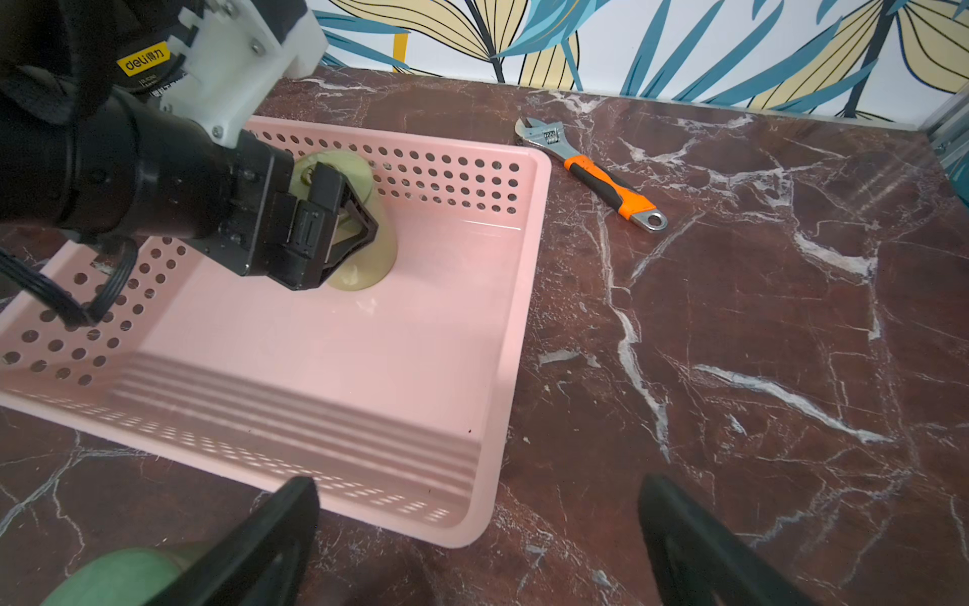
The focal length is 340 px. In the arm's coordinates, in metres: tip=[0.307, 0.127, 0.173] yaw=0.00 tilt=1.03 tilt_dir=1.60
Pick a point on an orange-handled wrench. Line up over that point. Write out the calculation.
Orange-handled wrench: pixel (602, 179)
Where the gripper would land: (482, 508)
Error right in the picture ≈ 0.122 m
Error up in the picture ≈ 0.277 m
Picture right, in the arm's axes = (cos(yaw), sin(yaw)) = (cos(0.00), sin(0.00)) = (1.000, 0.000)
Picture up, in the arm's axes = (-sin(yaw), cos(yaw)) = (0.000, 1.000)
Move = error right × picture right + error up × picture up = 0.122 × (1.000, 0.000) + 0.277 × (0.000, 1.000) = (0.122, 0.277) m
Goal = tip + move = (0.307, 0.127) + (0.122, 0.277) = (0.429, 0.404) m
Length of the move = √(0.122² + 0.277²) = 0.303 m
Lined up to begin with (within 0.02 m)? 0.303 ≥ 0.02, so no
